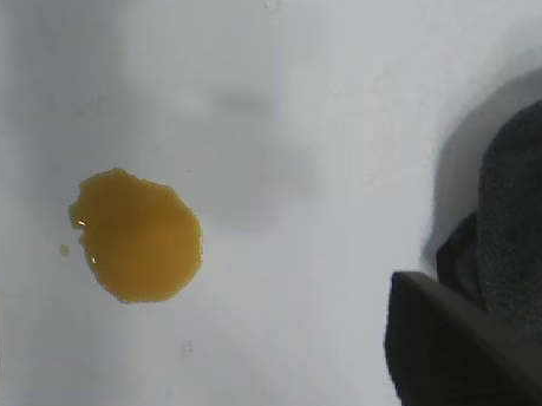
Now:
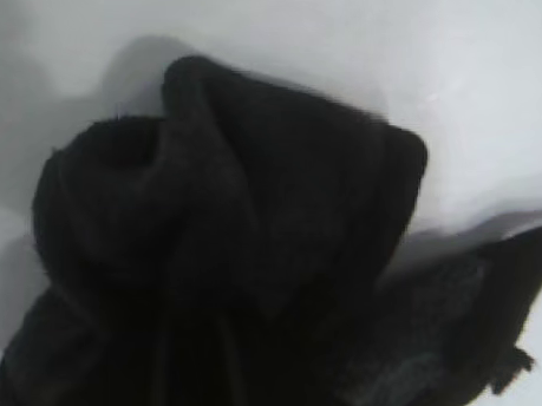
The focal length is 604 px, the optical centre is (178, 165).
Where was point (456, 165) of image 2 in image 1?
out of view
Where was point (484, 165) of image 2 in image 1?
out of view
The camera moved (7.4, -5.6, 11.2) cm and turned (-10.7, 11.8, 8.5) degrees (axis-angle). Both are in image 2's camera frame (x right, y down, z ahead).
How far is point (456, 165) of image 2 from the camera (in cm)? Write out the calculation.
In image 1: out of view, so can't triangulate
Depth ~ 13.4 cm
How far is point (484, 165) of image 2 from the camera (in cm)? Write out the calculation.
In image 1: out of view, so can't triangulate
Depth ~ 13.4 cm
